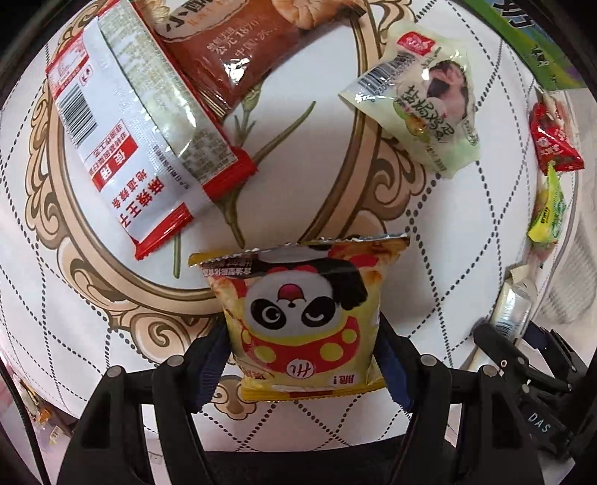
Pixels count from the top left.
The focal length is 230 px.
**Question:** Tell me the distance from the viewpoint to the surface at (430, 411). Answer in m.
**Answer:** around 0.047 m

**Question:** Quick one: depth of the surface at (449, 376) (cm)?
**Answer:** around 5.8 cm

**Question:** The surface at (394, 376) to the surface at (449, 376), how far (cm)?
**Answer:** around 2.3 cm

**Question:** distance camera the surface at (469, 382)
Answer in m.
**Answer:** around 0.057 m

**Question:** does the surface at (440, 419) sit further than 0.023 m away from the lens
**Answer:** yes

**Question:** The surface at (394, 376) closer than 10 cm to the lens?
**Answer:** yes

